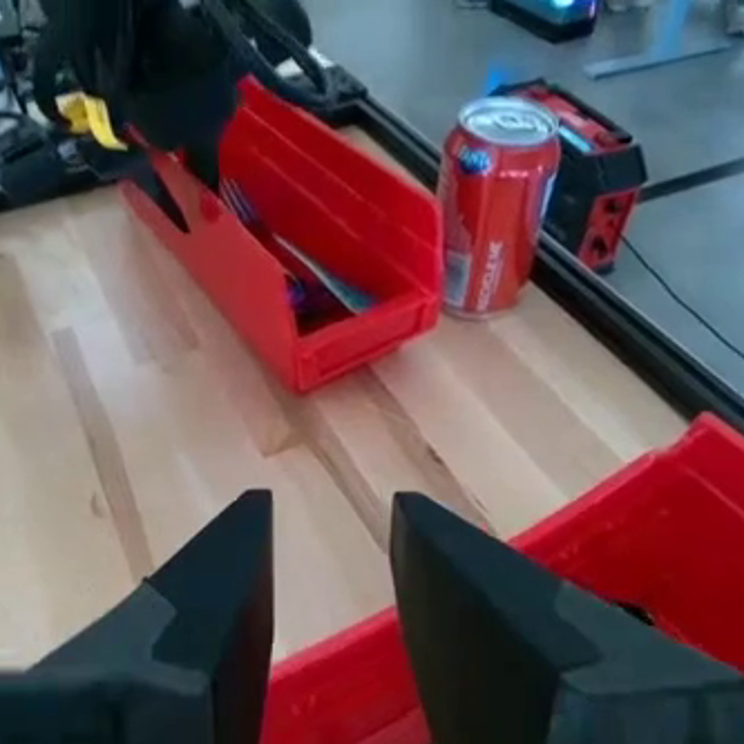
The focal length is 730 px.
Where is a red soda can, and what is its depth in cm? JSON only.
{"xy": [503, 144], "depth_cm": 39.2}
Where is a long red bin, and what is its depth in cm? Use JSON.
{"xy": [707, 539], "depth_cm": 29.0}
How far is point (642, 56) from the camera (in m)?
2.99
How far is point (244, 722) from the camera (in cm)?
7.4
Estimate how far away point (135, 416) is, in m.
0.43
